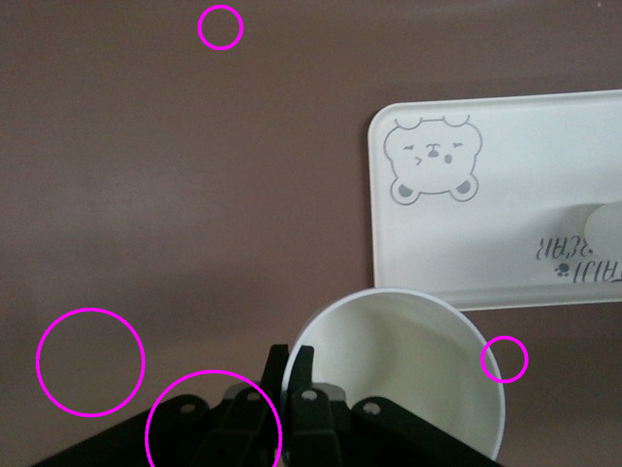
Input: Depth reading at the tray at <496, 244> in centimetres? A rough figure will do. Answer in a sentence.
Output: The camera is 41cm from the tray at <496, 244>.
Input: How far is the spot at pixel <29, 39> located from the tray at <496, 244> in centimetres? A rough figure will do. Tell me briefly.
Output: ~53cm
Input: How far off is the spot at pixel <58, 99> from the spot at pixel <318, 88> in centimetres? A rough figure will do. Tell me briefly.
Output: Looks like 27cm.
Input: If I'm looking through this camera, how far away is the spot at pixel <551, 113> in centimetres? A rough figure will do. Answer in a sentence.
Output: It's about 39cm away.
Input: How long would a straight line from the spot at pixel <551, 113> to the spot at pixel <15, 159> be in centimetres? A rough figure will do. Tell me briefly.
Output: approx 57cm
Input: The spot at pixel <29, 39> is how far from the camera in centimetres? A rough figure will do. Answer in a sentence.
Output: I'd say 39cm.
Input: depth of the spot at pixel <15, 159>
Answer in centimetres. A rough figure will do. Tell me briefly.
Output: 40cm, roughly.
